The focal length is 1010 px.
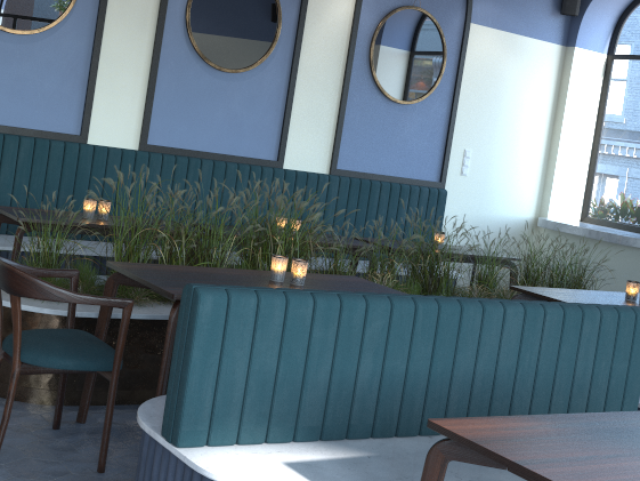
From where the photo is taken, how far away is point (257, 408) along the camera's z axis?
3300 mm

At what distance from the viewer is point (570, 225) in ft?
30.8

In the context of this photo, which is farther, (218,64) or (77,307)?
(218,64)

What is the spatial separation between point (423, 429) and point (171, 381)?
1.02m

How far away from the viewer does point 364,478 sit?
10.5 ft

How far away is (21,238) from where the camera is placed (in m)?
5.67

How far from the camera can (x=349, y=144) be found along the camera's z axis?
8.63 metres

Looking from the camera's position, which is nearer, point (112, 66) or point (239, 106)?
point (112, 66)

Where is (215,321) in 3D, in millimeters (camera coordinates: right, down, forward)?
(-326, 250, 3151)

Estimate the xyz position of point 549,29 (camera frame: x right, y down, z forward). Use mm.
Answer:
(2208, -2035, 9751)

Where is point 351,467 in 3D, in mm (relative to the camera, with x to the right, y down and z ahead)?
(98, 713, 3266)

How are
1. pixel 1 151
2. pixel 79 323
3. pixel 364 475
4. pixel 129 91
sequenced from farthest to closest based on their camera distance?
pixel 129 91 > pixel 1 151 > pixel 79 323 > pixel 364 475

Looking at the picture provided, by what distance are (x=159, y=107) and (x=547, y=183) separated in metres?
4.26

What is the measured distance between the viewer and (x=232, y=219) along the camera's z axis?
8007mm

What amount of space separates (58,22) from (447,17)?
144 inches

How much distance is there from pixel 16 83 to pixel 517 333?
14.3 ft

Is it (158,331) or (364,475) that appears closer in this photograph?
(364,475)

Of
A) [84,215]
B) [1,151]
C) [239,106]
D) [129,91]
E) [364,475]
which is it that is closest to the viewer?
[364,475]

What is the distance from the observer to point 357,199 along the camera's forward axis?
8682 mm

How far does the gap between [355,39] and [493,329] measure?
5026 millimetres

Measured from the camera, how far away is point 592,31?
9.92m

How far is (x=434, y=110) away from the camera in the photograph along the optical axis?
9102 millimetres

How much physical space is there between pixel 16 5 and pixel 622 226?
6.05 metres
